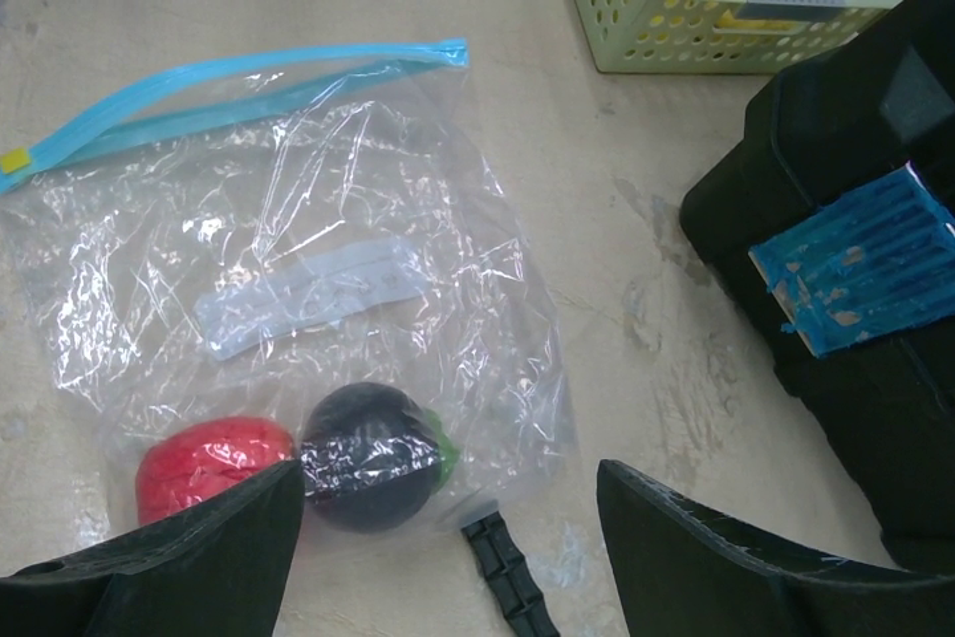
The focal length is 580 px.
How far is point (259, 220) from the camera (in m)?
0.317
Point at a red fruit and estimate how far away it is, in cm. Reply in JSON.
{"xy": [231, 447], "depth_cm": 23.0}
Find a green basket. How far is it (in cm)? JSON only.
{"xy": [653, 36], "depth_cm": 37.7}
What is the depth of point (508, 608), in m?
0.281
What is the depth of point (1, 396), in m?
0.264
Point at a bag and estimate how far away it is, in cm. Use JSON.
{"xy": [281, 279], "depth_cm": 31.0}
